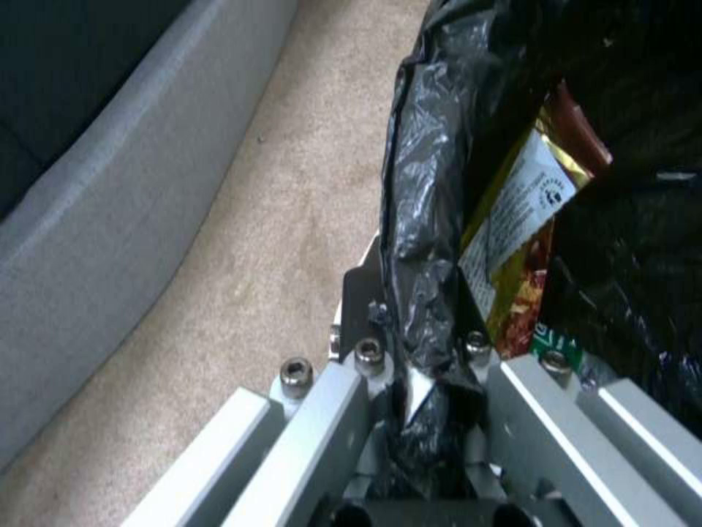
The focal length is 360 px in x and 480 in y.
Given the spot at pixel (13, 329) and the spot at pixel (292, 214), return the one farther from the camera.
Answer:
the spot at pixel (292, 214)
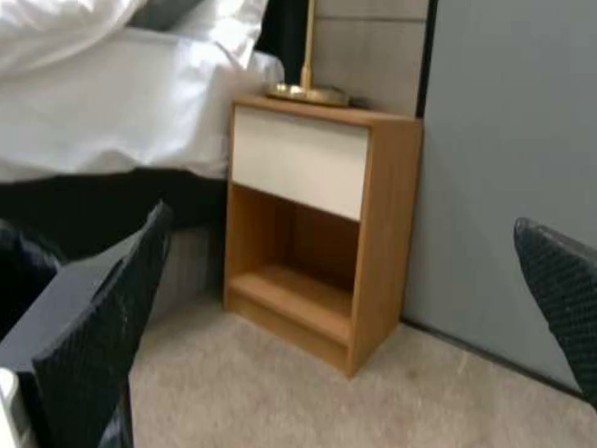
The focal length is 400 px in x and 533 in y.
Given the spot at pixel (51, 208) and the spot at pixel (181, 15), return the one farther from the camera.
Answer:
the spot at pixel (181, 15)
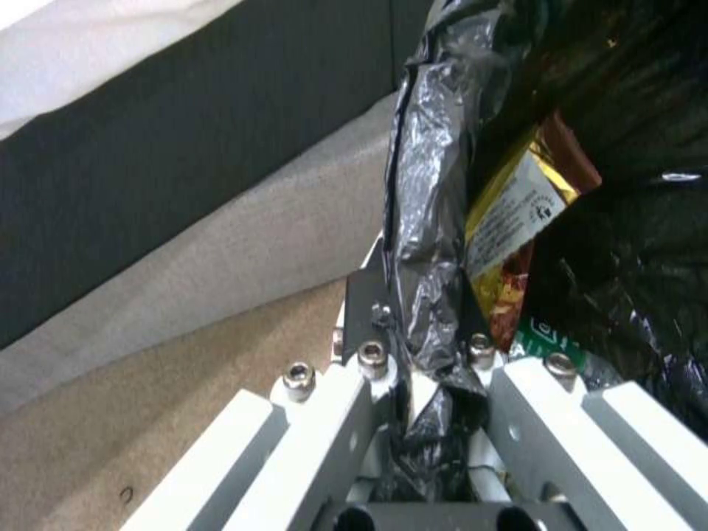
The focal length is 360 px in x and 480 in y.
Given the spot at pixel (318, 271) and the spot at pixel (400, 239), return the one farther from the camera.
Answer:
the spot at pixel (318, 271)
